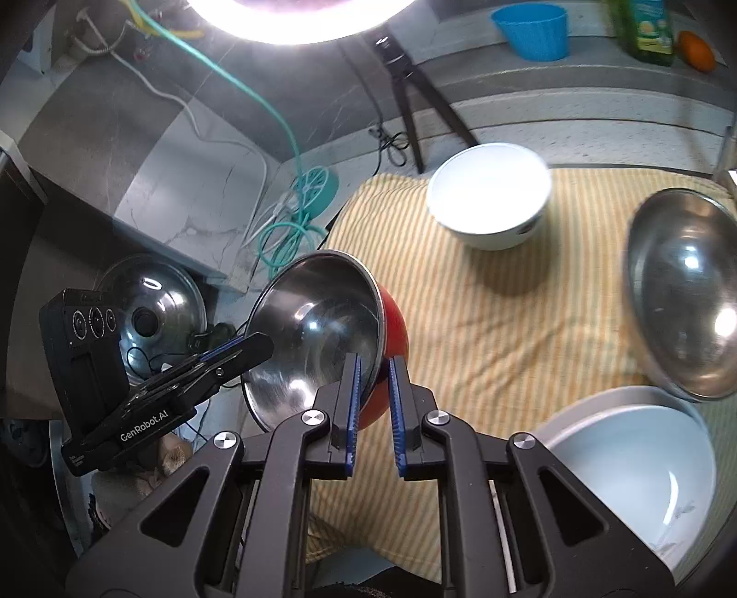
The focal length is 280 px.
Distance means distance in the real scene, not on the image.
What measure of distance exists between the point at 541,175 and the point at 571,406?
178 millimetres

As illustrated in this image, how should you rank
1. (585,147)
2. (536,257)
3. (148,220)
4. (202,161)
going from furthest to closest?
(202,161) > (148,220) > (585,147) > (536,257)

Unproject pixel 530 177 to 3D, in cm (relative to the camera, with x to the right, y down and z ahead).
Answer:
(13.1, -9.2, 19.1)

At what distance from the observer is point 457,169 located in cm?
23.6

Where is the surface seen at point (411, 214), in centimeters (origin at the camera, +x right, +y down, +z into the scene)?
(4.9, -9.1, 32.7)

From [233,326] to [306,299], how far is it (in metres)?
0.434

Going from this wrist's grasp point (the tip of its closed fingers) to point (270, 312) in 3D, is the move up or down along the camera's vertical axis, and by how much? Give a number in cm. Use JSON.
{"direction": "up", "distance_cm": 2.2}

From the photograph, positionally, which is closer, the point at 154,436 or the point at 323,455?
the point at 323,455

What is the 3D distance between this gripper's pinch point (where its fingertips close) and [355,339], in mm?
44

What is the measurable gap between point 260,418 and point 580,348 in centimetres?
23.4

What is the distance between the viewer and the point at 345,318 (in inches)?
6.96

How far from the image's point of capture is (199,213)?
468mm

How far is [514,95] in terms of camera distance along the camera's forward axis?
284 millimetres

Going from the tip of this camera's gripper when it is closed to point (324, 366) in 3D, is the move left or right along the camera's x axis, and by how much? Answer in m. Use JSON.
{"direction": "left", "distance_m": 0.031}

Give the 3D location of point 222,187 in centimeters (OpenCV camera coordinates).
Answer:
(-30.5, -21.3, 50.1)

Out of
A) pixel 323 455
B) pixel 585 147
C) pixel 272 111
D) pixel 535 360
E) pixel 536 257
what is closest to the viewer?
pixel 323 455

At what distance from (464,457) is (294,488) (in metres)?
0.042

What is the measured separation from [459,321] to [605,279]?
0.457 ft

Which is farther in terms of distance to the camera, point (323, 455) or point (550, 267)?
point (550, 267)

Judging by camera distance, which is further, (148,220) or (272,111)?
(148,220)

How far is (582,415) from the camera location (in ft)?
0.446

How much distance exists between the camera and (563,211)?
0.218 meters

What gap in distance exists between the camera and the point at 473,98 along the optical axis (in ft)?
1.055

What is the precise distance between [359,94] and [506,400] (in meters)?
0.459

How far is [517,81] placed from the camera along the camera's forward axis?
0.871 ft

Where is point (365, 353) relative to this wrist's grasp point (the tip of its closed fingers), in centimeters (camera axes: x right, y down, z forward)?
(-0.4, 0.0, 3.3)

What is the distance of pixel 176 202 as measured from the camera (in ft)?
1.393
